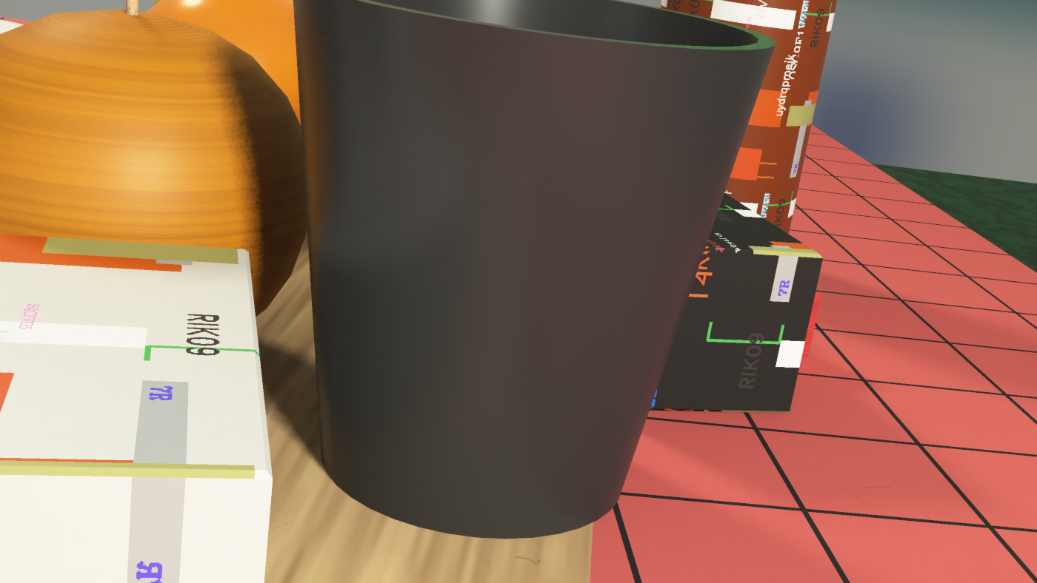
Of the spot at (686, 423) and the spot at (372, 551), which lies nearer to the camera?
the spot at (372, 551)
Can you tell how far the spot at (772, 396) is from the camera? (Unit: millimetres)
approx. 299mm
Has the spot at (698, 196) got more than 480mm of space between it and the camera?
no
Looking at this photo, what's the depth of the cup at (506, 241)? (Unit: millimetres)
approx. 200mm
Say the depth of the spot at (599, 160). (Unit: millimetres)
approx. 196mm
